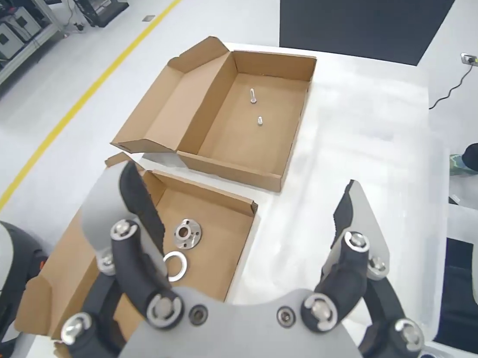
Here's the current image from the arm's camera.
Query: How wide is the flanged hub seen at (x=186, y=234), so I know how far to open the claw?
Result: About 0.056 meters across.
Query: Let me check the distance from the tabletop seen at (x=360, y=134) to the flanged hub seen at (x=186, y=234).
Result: It's about 0.412 meters.
